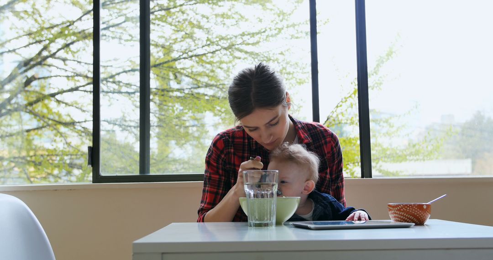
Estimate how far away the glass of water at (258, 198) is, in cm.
108.0
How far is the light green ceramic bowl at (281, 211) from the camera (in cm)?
117.5
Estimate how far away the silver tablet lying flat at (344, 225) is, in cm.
101.6
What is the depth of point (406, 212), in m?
1.146
